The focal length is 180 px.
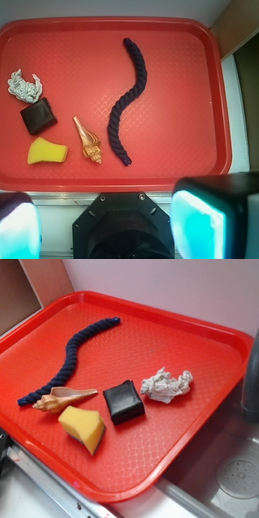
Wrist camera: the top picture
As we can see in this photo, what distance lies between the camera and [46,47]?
0.297m

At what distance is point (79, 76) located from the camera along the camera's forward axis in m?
0.297

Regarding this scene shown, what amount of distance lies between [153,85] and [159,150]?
0.365ft

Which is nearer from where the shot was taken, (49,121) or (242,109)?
(49,121)

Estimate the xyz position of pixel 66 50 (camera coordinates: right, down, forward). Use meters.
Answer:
(-0.109, -0.141, 0.301)

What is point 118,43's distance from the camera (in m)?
0.314

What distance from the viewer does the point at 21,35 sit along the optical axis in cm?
29.5

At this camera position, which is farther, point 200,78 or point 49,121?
point 200,78

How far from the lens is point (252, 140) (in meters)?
0.312

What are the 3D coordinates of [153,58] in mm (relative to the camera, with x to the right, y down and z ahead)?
(43, -125, 317)

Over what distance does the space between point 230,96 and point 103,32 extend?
0.253 metres

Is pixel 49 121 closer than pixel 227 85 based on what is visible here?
Yes

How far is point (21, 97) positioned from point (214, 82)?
1.052ft

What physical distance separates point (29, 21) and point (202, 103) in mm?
339

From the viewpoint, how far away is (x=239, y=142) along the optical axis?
1.046 ft

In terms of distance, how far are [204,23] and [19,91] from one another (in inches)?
13.78

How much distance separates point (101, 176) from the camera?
0.277 meters

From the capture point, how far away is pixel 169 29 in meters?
0.328

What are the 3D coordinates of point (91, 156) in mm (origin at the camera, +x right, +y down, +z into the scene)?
(-56, 39, 256)

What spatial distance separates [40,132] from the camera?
0.276 metres

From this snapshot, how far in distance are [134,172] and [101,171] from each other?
51 mm
